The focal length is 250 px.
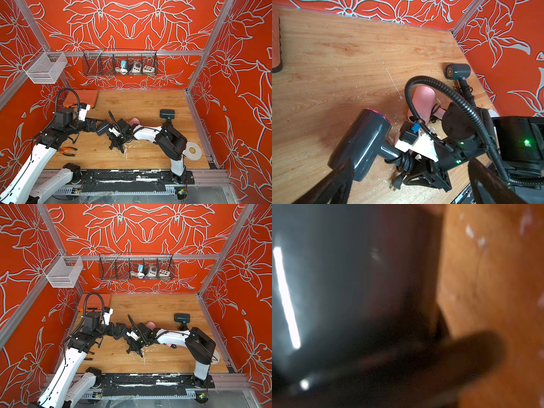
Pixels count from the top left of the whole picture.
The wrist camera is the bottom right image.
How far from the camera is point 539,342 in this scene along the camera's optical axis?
0.351 ft

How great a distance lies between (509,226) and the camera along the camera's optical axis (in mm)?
108

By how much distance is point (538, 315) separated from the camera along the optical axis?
107 mm

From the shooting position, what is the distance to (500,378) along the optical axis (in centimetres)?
11.1

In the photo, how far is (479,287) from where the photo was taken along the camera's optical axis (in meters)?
0.111

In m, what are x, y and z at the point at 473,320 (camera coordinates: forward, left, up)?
(0.112, -0.024, -0.005)

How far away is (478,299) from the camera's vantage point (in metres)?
0.112

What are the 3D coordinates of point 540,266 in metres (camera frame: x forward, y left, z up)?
(0.106, -0.044, 0.013)

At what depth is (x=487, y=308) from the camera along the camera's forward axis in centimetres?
11.1

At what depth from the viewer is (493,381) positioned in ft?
0.365

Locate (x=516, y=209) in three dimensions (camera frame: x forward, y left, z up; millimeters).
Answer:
(106, -37, 33)

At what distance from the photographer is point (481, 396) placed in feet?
0.371
